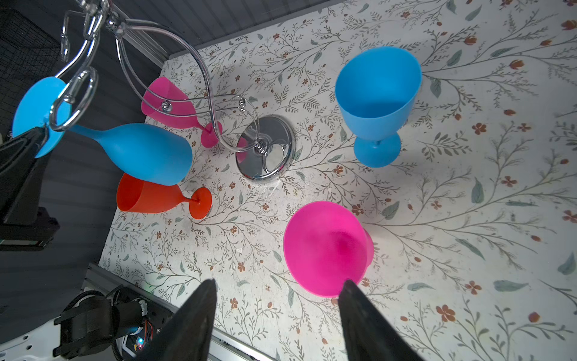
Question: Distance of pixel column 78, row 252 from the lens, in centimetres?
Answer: 62.6 centimetres

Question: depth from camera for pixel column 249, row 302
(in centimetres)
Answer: 38.5 centimetres

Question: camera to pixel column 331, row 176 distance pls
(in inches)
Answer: 14.9 inches

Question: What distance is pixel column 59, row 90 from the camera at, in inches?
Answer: 7.4 inches

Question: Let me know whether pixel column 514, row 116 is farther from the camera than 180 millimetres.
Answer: Yes

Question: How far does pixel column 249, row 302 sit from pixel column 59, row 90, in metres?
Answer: 0.387 metres

